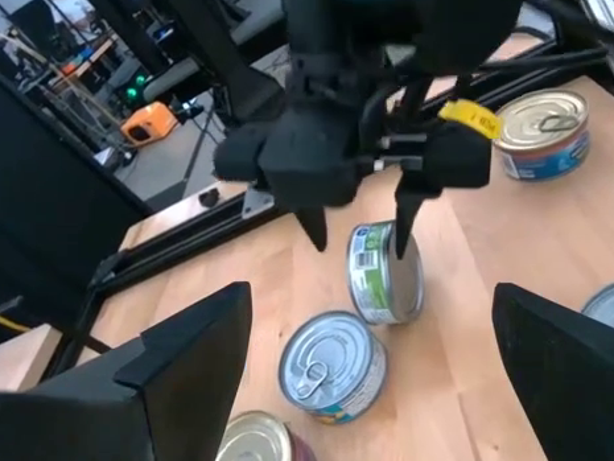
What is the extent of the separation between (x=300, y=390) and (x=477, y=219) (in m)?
0.224

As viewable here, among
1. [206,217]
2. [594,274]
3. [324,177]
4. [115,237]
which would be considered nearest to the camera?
[324,177]

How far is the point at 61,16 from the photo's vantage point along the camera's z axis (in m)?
4.088

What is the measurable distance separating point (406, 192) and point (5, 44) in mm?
4596

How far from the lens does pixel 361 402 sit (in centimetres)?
31.9

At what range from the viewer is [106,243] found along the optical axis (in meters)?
1.819

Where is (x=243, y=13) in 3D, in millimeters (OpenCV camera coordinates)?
(-122, -419, 836)

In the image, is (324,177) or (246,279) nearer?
(324,177)

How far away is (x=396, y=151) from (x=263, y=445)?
0.226 meters

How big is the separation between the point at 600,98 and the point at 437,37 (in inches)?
13.42

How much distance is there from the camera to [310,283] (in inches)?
18.26

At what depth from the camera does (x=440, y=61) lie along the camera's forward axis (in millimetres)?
195

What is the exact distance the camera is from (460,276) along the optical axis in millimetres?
365

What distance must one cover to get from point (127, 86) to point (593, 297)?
193.23 inches

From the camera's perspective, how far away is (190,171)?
130.88 inches

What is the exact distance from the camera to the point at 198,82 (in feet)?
2.917

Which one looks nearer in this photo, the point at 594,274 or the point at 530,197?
the point at 594,274

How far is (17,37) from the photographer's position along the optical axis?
151.85 inches

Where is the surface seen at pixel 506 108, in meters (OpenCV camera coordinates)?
(0.199, -0.121, 0.414)

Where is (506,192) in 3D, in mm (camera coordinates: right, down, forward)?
(193, -37, 400)

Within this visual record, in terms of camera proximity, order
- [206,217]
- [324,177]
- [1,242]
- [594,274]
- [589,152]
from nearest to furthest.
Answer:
[324,177]
[594,274]
[589,152]
[206,217]
[1,242]

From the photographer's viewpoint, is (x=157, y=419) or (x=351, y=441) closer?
(x=157, y=419)

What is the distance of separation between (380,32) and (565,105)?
0.265m
